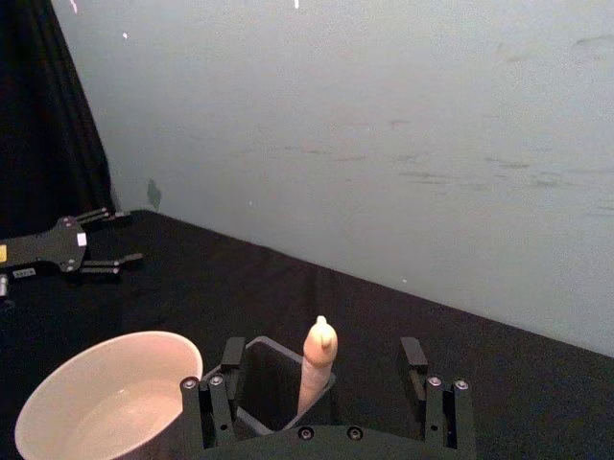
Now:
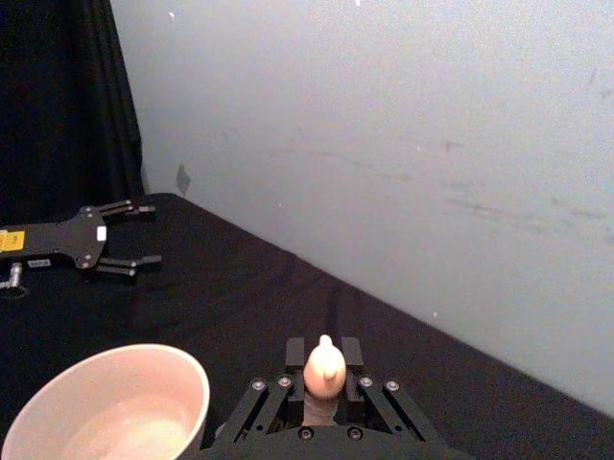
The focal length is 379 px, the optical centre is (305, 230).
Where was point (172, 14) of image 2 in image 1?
[125, 35]
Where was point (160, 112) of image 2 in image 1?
[124, 131]
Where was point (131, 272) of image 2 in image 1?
[115, 270]
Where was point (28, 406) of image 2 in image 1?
[35, 396]
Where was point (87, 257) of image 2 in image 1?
[71, 261]
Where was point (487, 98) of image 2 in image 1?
[420, 77]
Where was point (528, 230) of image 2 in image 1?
[470, 188]
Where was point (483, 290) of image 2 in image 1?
[441, 250]
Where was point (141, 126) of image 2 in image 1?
[105, 147]
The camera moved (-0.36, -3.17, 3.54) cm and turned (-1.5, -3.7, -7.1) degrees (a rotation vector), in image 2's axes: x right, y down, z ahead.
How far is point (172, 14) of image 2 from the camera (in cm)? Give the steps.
In image 1: (125, 35)
Lens distortion: small
Without the rotation = (125, 35) rotated by (1.5, 3.7, 7.1) degrees = (177, 8)
Shift in y = 8 - 14 = -6 px, too small to triangulate
Depth ≈ 68.3 cm
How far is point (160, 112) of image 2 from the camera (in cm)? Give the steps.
In image 1: (124, 131)
Lens distortion: small
Without the rotation = (124, 131) rotated by (1.5, 3.7, 7.1) degrees = (166, 103)
Shift in y = 103 - 112 = -9 px, too small to triangulate
Depth ≈ 83.1 cm
